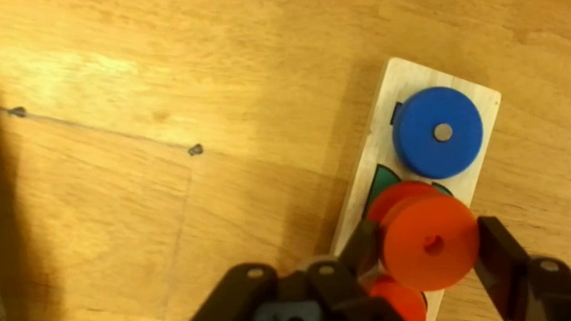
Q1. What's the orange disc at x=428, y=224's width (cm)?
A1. Approx. 3.4 cm

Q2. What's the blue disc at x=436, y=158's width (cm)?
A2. Approx. 3.7 cm

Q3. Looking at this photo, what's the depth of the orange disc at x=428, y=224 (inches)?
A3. Approx. 6.1 in

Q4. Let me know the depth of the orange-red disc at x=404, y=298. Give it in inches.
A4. Approx. 7.2 in

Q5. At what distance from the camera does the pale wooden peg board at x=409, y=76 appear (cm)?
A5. Approx. 18.6 cm

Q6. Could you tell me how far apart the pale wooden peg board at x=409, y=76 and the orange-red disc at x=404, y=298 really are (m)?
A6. Approx. 0.092 m

